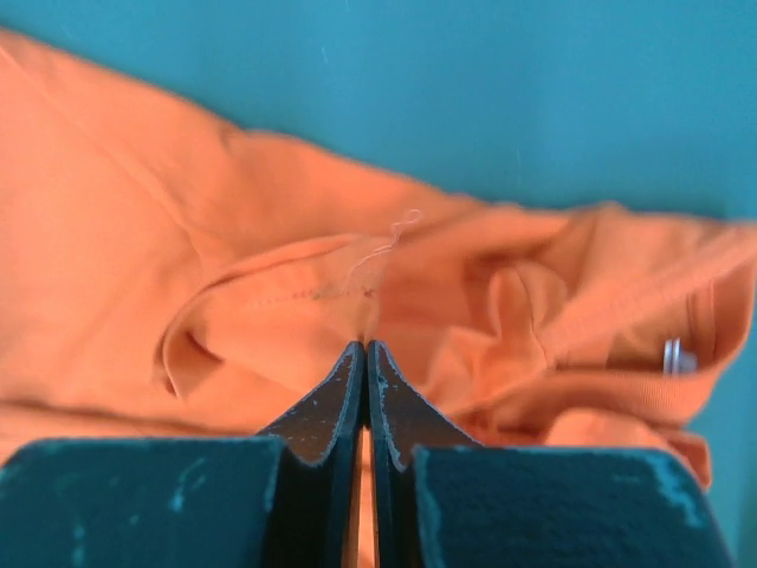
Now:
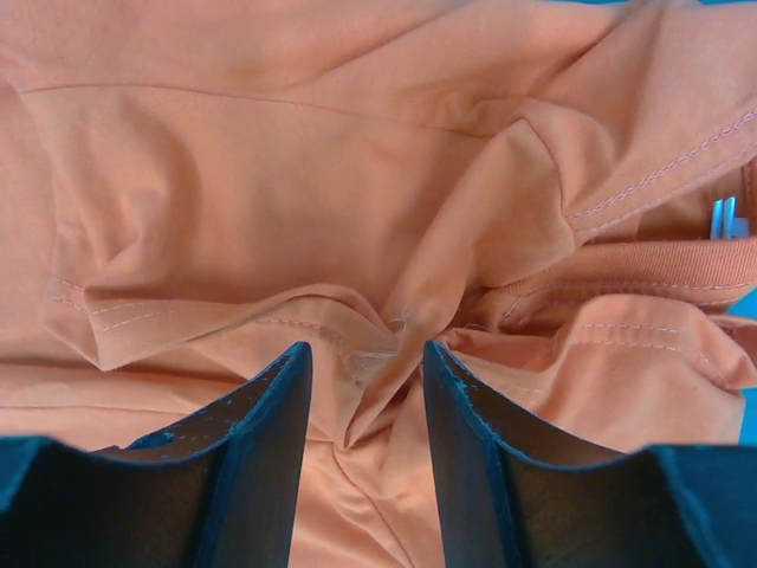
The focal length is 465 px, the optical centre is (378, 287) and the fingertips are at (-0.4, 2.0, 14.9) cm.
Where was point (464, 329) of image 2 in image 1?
[471, 426]
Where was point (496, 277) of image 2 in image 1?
[494, 389]
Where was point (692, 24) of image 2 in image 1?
[619, 223]
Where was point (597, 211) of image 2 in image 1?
[558, 334]
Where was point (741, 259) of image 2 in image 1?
[681, 389]
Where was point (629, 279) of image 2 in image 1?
[599, 398]
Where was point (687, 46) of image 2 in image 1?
[616, 237]
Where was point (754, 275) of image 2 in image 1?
[694, 401]
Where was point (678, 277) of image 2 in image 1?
[635, 399]
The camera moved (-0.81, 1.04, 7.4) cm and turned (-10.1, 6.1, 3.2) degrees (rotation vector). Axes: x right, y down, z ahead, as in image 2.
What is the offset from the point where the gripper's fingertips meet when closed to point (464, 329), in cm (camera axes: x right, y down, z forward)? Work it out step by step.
Match in image 1: (471, 426)
Lens distortion: small
Without the rotation = (471, 426) rotated by (10.1, -6.1, -3.2) degrees = (423, 335)
Parallax in x = 423 - 464 = -41 px
Pixels from centre = 423 - 378 = 45 px
Depth = (focal length × move right - pixels from centre × move ahead) / parallax = (465 × (-0.81) - 45 × 7.4) / (-41) = (-376.65 - 333) / (-41) = -709.65 / (-41) = 17.3 cm
Right of the camera = (x - centre x) × depth / focal length = (464 - 378) × 17.3 / 465 = 3.2 cm
Down from the camera = (y - centre y) × depth / focal length = (329 - 287) × 17.3 / 465 = 1.6 cm
Offset = (right, down, depth) - fingertips = (3.2, 1.6, 17.3) - (-0.4, 2.0, 14.9) = (3.6, -0.4, 2.4) cm
Is that point where the fingertips would close? no
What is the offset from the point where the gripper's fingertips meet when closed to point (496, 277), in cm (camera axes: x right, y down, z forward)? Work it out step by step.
Match in image 1: (494, 389)
Lens distortion: small
Without the rotation = (494, 389) rotated by (10.1, -6.1, -3.2) degrees = (444, 299)
Parallax in x = 444 - 496 = -52 px
Pixels from centre = 444 - 378 = 66 px
Depth = (focal length × move right - pixels from centre × move ahead) / parallax = (465 × (-0.81) - 66 × 7.4) / (-52) = (-376.65 - 488.4) / (-52) = -865.05 / (-52) = 16.6 cm
Right of the camera = (x - centre x) × depth / focal length = (496 - 378) × 16.6 / 465 = 4.2 cm
Down from the camera = (y - centre y) × depth / focal length = (277 - 287) × 16.6 / 465 = -0.4 cm
Offset = (right, down, depth) - fingertips = (4.2, -0.4, 16.6) - (-0.4, 2.0, 14.9) = (4.6, -2.4, 1.7) cm
Is that point where the fingertips would close? no
